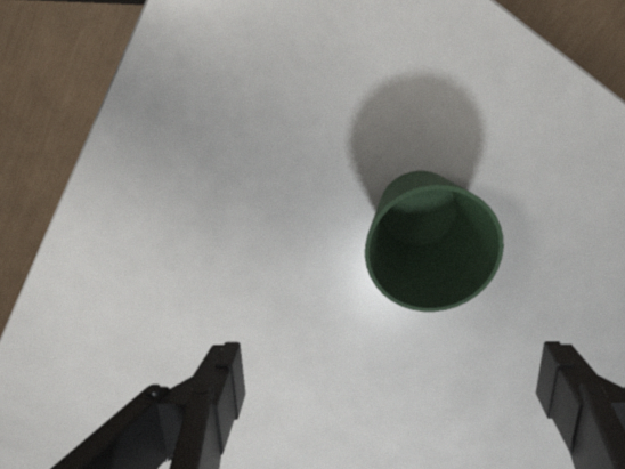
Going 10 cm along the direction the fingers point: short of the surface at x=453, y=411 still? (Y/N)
Y
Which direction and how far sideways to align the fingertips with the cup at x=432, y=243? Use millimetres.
right 49 mm
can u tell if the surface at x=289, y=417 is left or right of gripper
left
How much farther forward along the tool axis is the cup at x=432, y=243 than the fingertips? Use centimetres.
22.8 cm
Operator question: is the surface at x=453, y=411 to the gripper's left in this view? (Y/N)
N
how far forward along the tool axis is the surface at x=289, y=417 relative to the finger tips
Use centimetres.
23.4 cm
